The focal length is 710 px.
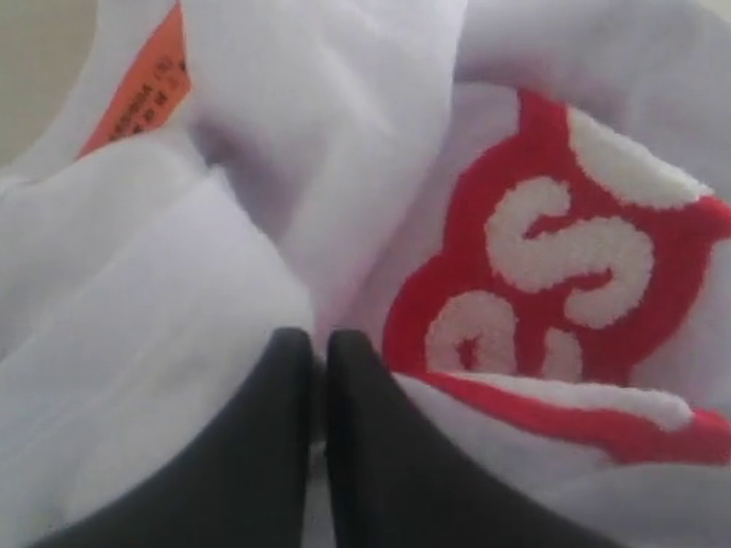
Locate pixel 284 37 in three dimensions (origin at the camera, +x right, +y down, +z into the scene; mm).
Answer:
(-18, -51, 151)

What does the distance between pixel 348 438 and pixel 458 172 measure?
0.122 metres

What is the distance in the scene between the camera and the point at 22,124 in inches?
7.61

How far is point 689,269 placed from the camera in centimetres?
19.1

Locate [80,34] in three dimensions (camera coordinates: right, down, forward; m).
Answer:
(-0.084, -0.071, 0.206)

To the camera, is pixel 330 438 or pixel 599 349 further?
pixel 599 349

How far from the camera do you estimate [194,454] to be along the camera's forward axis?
0.249ft

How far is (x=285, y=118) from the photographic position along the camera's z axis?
15.1 centimetres

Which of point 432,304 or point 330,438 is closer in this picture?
point 330,438

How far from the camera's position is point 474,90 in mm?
196

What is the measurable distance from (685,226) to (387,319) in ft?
0.264

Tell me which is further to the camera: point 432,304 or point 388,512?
point 432,304

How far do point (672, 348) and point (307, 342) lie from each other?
123mm

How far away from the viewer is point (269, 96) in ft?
0.494

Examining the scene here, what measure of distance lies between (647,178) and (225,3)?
115 mm

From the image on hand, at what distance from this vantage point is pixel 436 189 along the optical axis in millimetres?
193

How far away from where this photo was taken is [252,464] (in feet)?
0.241

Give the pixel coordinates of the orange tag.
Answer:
(141,89)
